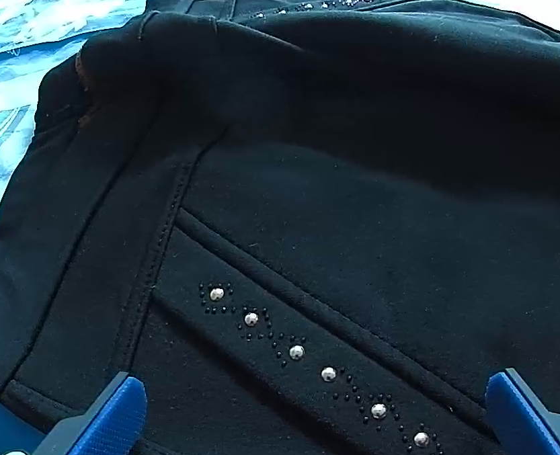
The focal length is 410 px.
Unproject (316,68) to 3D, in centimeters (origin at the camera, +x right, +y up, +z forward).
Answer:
(1.5, 7.2, 17.7)

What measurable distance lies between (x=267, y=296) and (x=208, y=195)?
0.159 feet

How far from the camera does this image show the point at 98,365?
12.6cm

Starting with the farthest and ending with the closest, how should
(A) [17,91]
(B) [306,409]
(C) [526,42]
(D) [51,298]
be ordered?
(A) [17,91] → (C) [526,42] → (D) [51,298] → (B) [306,409]

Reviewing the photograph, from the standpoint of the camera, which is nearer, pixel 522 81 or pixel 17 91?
pixel 522 81

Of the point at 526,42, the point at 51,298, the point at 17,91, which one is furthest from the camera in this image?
the point at 17,91

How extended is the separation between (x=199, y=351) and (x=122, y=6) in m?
0.327

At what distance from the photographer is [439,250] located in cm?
13.7

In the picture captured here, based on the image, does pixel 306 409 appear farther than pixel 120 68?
No

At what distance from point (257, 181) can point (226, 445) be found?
3.78 inches

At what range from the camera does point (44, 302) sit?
0.140m

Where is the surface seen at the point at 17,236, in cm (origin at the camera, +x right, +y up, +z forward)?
(-12.0, -0.2, 16.1)

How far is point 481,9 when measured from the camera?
24.9 centimetres

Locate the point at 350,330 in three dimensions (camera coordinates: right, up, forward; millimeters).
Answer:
(22, -32, 125)

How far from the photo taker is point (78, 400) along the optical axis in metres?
0.119

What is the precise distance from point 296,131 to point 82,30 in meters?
0.254

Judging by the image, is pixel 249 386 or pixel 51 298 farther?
pixel 51 298

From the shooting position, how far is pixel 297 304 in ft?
0.431

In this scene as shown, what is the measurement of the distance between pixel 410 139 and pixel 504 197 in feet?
0.150

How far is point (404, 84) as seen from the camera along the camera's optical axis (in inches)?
6.84

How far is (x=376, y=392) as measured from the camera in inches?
4.48

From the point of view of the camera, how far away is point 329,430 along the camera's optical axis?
11.0 centimetres

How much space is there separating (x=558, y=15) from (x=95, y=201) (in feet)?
1.311
